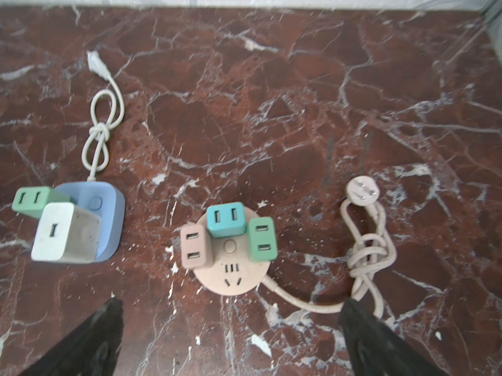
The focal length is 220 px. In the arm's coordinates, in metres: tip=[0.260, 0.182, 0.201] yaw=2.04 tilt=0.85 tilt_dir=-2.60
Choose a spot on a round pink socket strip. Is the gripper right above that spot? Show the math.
Round pink socket strip: pixel (231, 276)
Where the gripper would land: (238, 289)
Offset right in the picture ≈ -0.009 m
Offset up in the picture ≈ 0.013 m
Picture right, in the arm's axes = (cos(yaw), sin(yaw)) = (cos(2.04), sin(2.04)) = (-0.452, 0.892)
Picture up, in the arm's axes = (-sin(yaw), cos(yaw)) = (-0.892, -0.452)
Move = offset right × picture right + offset up × picture up = -0.009 × (-0.452, 0.892) + 0.013 × (-0.892, -0.452) = (-0.008, -0.014) m
Goal = tip + move = (0.260, 0.182) + (-0.008, -0.014) = (0.252, 0.168) m
Length of the move = √((-0.008)² + (-0.014)²) = 0.016 m
Lined up (within 0.02 m)? 0.016 < 0.02, so yes
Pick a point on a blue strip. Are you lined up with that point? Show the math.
Blue strip: pixel (111, 216)
Where the gripper would land: (238, 289)
Offset right in the picture ≈ -0.163 m
Offset up in the picture ≈ 0.081 m
Picture right, in the arm's axes = (cos(yaw), sin(yaw)) = (cos(2.04), sin(2.04)) = (-0.452, 0.892)
Picture up, in the arm's axes = (-sin(yaw), cos(yaw)) = (-0.892, -0.452)
Move = offset right × picture right + offset up × picture up = -0.163 × (-0.452, 0.892) + 0.081 × (-0.892, -0.452) = (0.001, -0.182) m
Goal = tip + move = (0.260, 0.182) + (0.001, -0.182) = (0.261, 0.000) m
Length of the move = √(0.001² + (-0.182)²) = 0.182 m
Lined up (within 0.02 m)? 0.182 ≥ 0.02, so no
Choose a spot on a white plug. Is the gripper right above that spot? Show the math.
White plug: pixel (66, 233)
Where the gripper would land: (238, 289)
Offset right in the picture ≈ -0.172 m
Offset up in the picture ≈ 0.052 m
Picture right, in the arm's axes = (cos(yaw), sin(yaw)) = (cos(2.04), sin(2.04)) = (-0.452, 0.892)
Picture up, in the arm's axes = (-sin(yaw), cos(yaw)) = (-0.892, -0.452)
Move = offset right × picture right + offset up × picture up = -0.172 × (-0.452, 0.892) + 0.052 × (-0.892, -0.452) = (0.031, -0.177) m
Goal = tip + move = (0.260, 0.182) + (0.031, -0.177) = (0.291, 0.005) m
Length of the move = √(0.031² + (-0.177)²) = 0.180 m
Lined up (within 0.02 m)? 0.180 ≥ 0.02, so no
